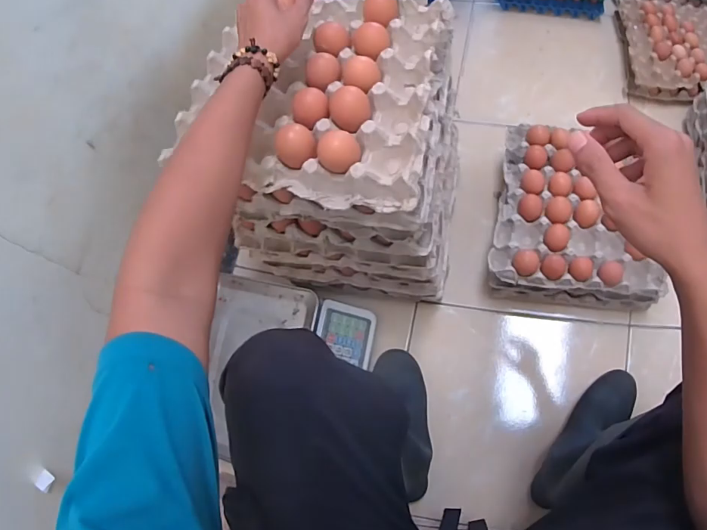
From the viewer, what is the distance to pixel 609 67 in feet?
2.975

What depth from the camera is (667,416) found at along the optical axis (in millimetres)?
321

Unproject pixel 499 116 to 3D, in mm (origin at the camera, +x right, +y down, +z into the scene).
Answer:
(314, -320, 937)

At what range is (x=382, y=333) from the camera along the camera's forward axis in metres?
0.850

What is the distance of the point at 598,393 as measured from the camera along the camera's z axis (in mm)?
685

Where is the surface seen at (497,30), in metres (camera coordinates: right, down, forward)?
(0.349, -0.584, 1.014)

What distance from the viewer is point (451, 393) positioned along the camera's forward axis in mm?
794

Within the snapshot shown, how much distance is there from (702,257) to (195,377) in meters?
0.324

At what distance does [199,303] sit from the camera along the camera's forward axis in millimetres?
298

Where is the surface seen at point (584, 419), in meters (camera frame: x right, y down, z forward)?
(0.357, 0.262, 0.657)

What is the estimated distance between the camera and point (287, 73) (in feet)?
1.697

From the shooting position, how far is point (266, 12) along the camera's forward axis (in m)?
0.413

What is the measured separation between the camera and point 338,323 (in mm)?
818
